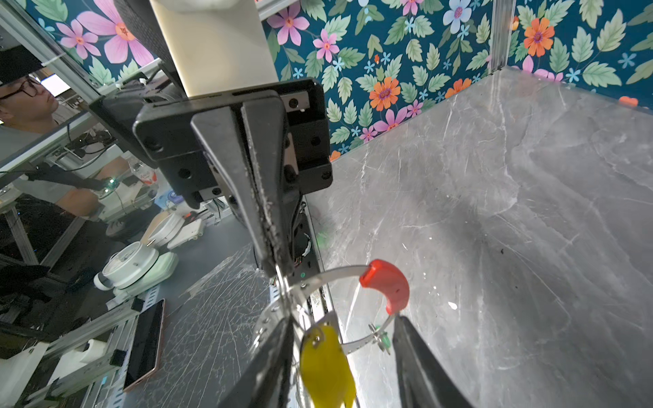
How far do you reckon the phone @ (x=143, y=344) is from the spot at pixel (x=460, y=101)? A rough figure will do.

Approximately 99 centimeters.

Does the camera see the phone @ (x=143, y=344) from a shorter distance than the spot at pixel (x=217, y=386)? (Y/N)

N.

Could you work out the distance between the spot at pixel (x=473, y=307) and the spot at pixel (x=444, y=340)? A rough figure will do.

Looks like 7 centimeters.

Depth reading at the spot at pixel (x=460, y=101)? A rough figure will do.

Close to 68 centimeters.

Work out which of the spot at pixel (x=444, y=340) and the spot at pixel (x=363, y=15) is closer to the camera.

The spot at pixel (x=444, y=340) is in front.

How far away from the viewer does the spot at pixel (x=473, y=307) sit? A rough figure will do.

35 centimeters from the camera.

am i right that the spot at pixel (x=163, y=114) is further from camera than the spot at pixel (x=172, y=197)
(Y/N)

N.

